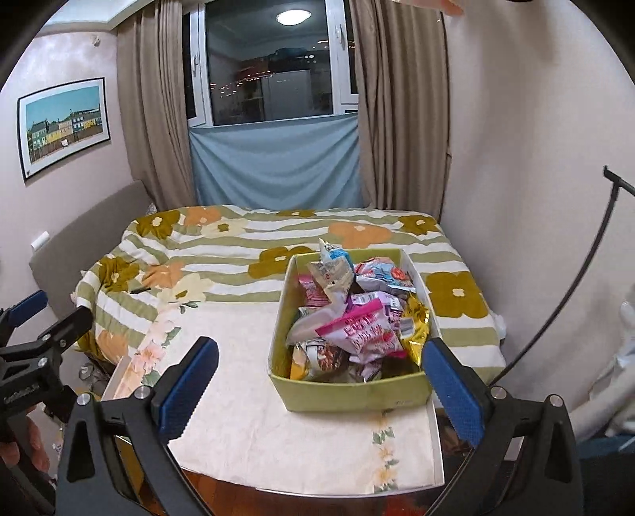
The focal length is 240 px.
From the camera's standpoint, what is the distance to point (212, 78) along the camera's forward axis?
1222 millimetres

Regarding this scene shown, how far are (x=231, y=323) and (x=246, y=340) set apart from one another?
0.232 ft

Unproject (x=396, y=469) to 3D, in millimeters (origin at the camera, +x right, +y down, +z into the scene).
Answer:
(113, 288, 246)

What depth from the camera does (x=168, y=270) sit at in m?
1.03

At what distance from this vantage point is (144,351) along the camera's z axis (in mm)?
449

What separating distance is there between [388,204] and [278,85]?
1.11 meters

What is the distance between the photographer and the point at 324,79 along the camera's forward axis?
1.25 m

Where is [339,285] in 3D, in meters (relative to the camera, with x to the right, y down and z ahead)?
(0.038, 0.028, 0.416)

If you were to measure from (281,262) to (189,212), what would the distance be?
765 mm

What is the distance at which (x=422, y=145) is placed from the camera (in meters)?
1.26

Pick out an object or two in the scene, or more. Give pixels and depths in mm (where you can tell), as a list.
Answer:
- wall (536, 199)
- green box (357, 397): 286 mm
- gold foil packet (415, 330): 304 mm
- pink strawberry packet (365, 330): 305 mm
- beige packet (331, 278): 413 mm
- black cable (569, 293)

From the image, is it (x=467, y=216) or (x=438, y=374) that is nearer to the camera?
(x=438, y=374)

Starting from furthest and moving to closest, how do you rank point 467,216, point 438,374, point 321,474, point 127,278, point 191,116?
point 191,116 > point 467,216 > point 127,278 > point 321,474 > point 438,374

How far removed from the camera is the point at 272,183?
1.56 m

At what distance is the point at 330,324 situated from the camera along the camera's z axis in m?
0.32

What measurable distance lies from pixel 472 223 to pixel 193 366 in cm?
134.6

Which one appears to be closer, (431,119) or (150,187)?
(431,119)

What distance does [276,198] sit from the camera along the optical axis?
162.6 centimetres
